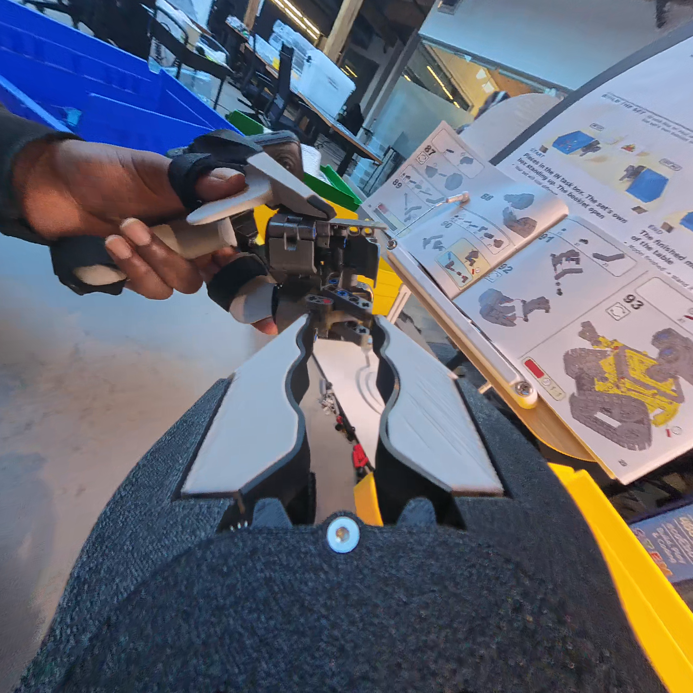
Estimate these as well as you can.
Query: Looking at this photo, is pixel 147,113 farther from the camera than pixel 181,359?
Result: yes
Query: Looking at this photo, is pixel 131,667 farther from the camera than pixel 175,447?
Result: no
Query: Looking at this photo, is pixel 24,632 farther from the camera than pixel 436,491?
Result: yes
